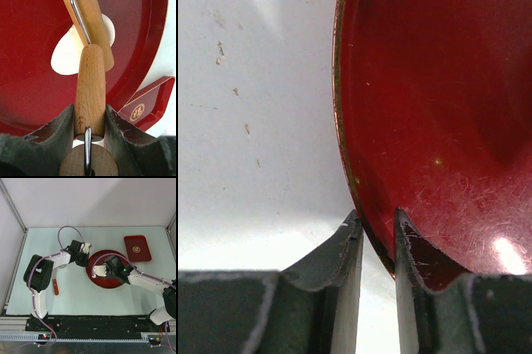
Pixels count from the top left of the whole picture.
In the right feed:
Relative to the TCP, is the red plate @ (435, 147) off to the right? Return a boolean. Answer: True
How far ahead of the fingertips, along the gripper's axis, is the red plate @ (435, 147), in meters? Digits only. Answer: 0.027
